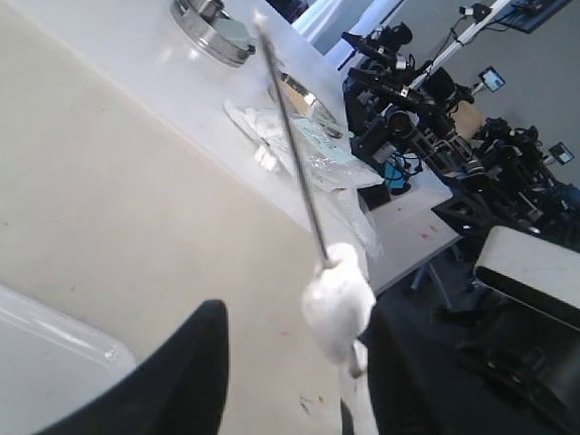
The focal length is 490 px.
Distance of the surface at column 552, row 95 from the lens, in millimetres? Approx. 5509 mm
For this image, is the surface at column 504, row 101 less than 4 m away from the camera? No
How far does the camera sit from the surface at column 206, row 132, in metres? Approx. 0.770 m
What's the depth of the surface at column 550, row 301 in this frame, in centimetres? Approx. 26.2 cm
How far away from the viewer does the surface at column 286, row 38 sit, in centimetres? Approx. 178.5 cm
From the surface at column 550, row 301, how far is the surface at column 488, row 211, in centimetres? Approx. 149.6 cm
